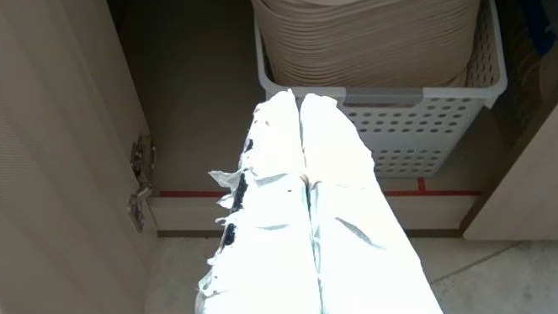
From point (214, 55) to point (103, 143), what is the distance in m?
0.378

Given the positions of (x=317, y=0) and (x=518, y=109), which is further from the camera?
(x=518, y=109)

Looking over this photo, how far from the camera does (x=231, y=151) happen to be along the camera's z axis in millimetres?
733

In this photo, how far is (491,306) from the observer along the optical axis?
711 mm

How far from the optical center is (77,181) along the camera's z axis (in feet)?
1.374

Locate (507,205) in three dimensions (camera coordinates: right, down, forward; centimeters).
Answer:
(25.9, 5.5, 63.1)

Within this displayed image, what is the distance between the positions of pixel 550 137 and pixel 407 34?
0.531 ft

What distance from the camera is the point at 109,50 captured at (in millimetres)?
502

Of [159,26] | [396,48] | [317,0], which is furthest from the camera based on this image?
[159,26]

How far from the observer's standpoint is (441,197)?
672 mm

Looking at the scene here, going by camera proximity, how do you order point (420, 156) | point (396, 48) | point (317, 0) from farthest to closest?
point (420, 156)
point (396, 48)
point (317, 0)

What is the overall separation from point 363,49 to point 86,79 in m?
0.267

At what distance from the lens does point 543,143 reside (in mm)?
517

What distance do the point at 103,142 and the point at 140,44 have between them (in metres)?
0.388

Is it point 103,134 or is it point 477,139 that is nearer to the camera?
point 103,134

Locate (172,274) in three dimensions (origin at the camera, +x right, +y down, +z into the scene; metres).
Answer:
(-0.137, 0.152, 0.706)

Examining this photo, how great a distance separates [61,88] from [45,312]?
157 mm

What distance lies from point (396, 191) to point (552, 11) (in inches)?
10.69

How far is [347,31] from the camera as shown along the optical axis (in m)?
0.514

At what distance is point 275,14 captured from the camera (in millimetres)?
513

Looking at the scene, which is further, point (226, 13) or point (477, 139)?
point (226, 13)

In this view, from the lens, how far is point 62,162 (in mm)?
390

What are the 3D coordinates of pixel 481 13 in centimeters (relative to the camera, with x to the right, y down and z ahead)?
(21.7, -15.3, 59.2)
